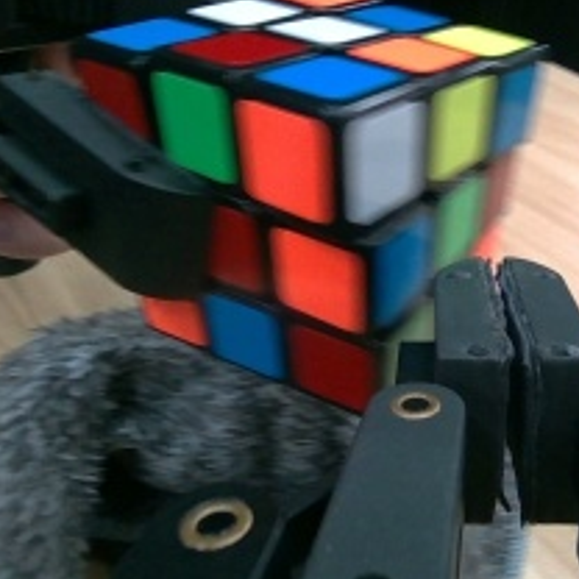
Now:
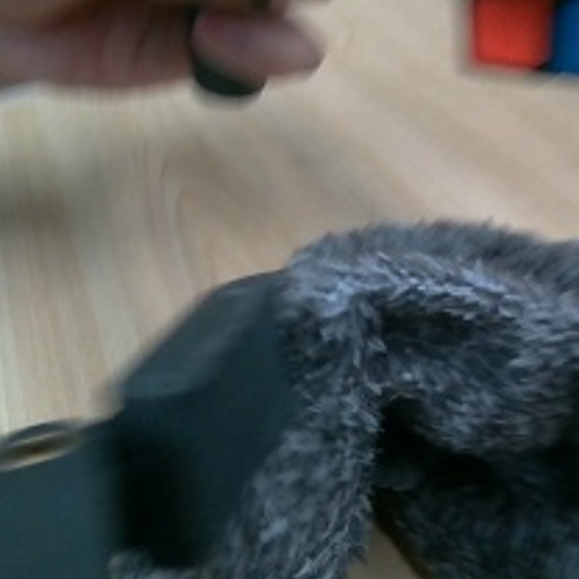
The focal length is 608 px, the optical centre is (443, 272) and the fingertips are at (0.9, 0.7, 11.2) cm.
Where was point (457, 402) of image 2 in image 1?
[169, 446]
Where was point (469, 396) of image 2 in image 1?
[178, 440]
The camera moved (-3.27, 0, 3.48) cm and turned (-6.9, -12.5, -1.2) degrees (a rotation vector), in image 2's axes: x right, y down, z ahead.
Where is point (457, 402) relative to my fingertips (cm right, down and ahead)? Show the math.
In image 1: (169, 446)
Lens distortion: small
Without the rotation = (169, 446) rotated by (6.9, 12.5, 1.2) degrees = (319, 356)
Disparity in x = 319 − 457 = -138 px
Pixels from centre = 319 − 443 = -124 px
Depth = (focal length × move right − pixels from centre × move ahead) ÷ disparity = (608 × (-3.27) − (-124) × 3.48) ÷ (-138) = (-1988.16 − (-431.52)) ÷ (-138) = -1556.64 ÷ (-138) = 11.3 cm
Right of the camera = (x − centre x) × depth ÷ focal length = (457 − 443) × 11.3 ÷ 608 = 0.3 cm
Down from the camera = (y − centre y) × depth ÷ focal length = (402 − 272) × 11.3 ÷ 608 = 2.4 cm
Offset = (right, down, depth) − fingertips = (0.3, 2.4, 11.3) − (0.9, 0.7, 11.2) = (-0.6, 1.7, 0.1) cm
Between the fingers? maybe
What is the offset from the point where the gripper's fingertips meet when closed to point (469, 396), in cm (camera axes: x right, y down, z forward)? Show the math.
In image 1: (178, 440)
Lens distortion: small
Without the rotation = (178, 440) rotated by (6.9, 12.5, 1.2) degrees = (326, 351)
Disparity in x = 326 − 469 = -143 px
Pixels from centre = 326 − 443 = -117 px
Depth = (focal length × move right − pixels from centre × move ahead) ÷ disparity = (608 × (-3.27) − (-117) × 3.48) ÷ (-143) = (-1988.16 − (-407.16)) ÷ (-143) = -1581 ÷ (-143) = 11.1 cm
Right of the camera = (x − centre x) × depth ÷ focal length = (469 − 443) × 11.1 ÷ 608 = 0.5 cm
Down from the camera = (y − centre y) × depth ÷ focal length = (396 − 272) × 11.1 ÷ 608 = 2.3 cm
Offset = (right, down, depth) − fingertips = (0.5, 2.3, 11.1) − (0.9, 0.7, 11.2) = (-0.4, 1.6, -0.1) cm
Between the fingers? maybe
